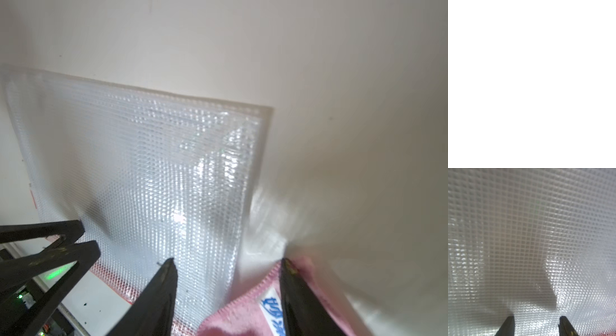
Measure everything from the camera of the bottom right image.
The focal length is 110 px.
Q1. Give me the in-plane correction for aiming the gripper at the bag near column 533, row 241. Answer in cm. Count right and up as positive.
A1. -0.3, +6.4

